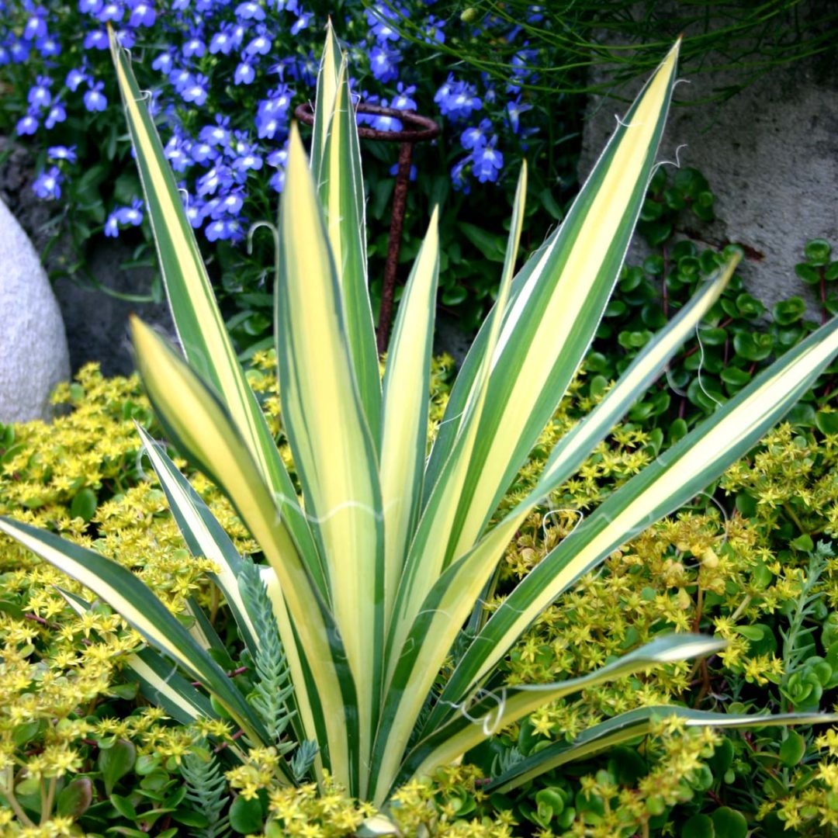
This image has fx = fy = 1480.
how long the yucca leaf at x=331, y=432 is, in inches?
13.5 inches
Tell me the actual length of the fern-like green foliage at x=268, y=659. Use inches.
4.5 inches
